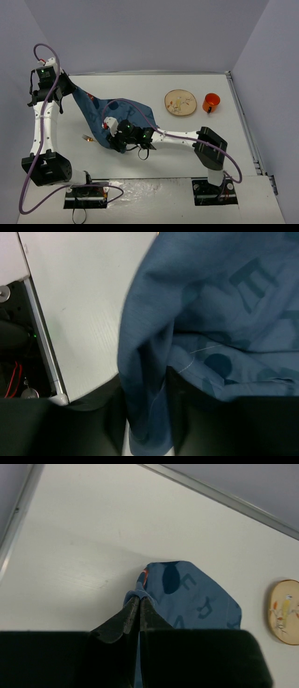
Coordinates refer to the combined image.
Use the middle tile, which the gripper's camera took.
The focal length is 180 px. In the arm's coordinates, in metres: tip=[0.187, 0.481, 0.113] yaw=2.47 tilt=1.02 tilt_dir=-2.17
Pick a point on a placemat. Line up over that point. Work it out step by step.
Placemat: pixel (210, 302)
Spot straight below the gripper: (147, 369)
Error right in the image: about 0.061 m
Error up in the image: about 0.071 m
Image right, in the arm's axes = (cos(yaw), sin(yaw)) = (cos(2.47), sin(2.47)) = (-0.783, 0.622)
Image up, in the arm's axes = (-sin(yaw), cos(yaw)) = (-0.622, -0.783)
Move = error right * image right + error up * image up = 0.061 * (-0.783, 0.622) + 0.071 * (-0.622, -0.783) = (-0.092, -0.018) m
Goal = tip + move = (0.187, 0.481) + (-0.092, -0.018) = (0.095, 0.463) m
Distance to move = sqrt((-0.092)^2 + (-0.018)^2) = 0.094 m
Already lined up (within 0.02 m)? 0.094 >= 0.02, so no
